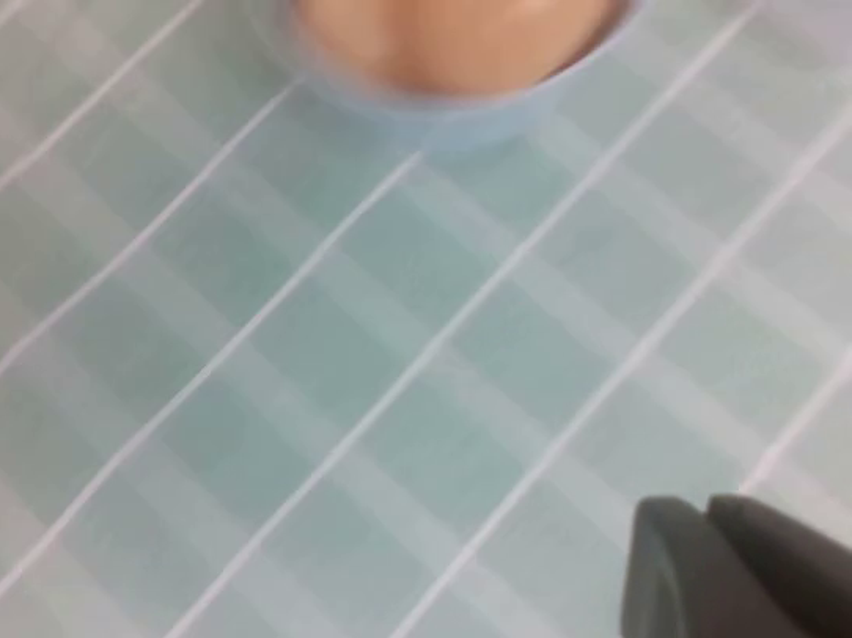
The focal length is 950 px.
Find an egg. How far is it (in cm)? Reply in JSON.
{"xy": [462, 47], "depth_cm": 24.4}
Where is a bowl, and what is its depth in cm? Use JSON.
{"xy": [428, 121], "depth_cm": 27.3}
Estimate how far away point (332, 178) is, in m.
0.311
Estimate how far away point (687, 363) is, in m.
0.285
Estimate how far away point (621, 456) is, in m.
0.278
